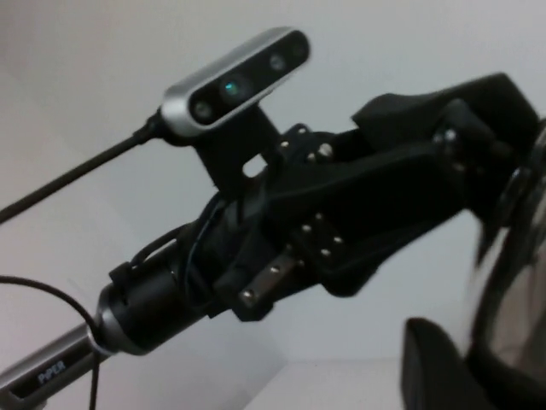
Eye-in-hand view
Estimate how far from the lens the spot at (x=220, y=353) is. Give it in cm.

133.4 cm.

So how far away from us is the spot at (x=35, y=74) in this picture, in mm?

1224 mm.

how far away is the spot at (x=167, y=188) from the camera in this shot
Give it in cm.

112.7 cm.

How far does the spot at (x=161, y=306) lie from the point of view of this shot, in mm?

333 mm.

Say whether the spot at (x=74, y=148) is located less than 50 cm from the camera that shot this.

No.

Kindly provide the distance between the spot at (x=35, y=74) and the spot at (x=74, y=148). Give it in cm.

18.8 cm.

